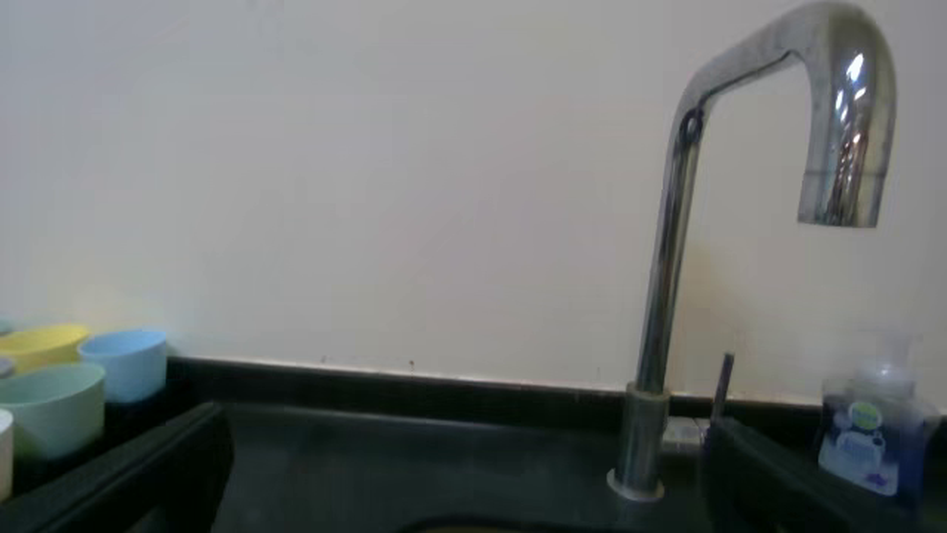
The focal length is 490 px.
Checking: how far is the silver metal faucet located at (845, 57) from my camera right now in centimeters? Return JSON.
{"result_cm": 17.6}
